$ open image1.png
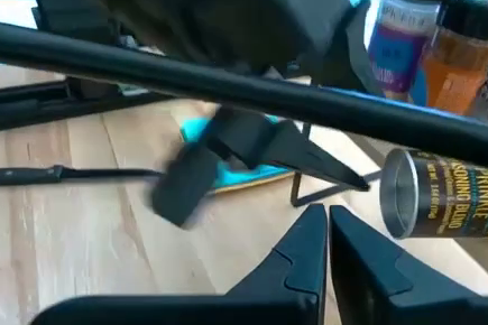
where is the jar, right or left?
Right.
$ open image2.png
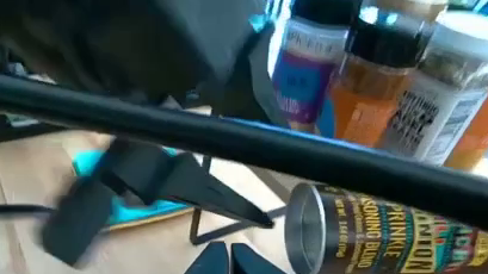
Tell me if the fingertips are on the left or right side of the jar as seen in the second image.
Left.
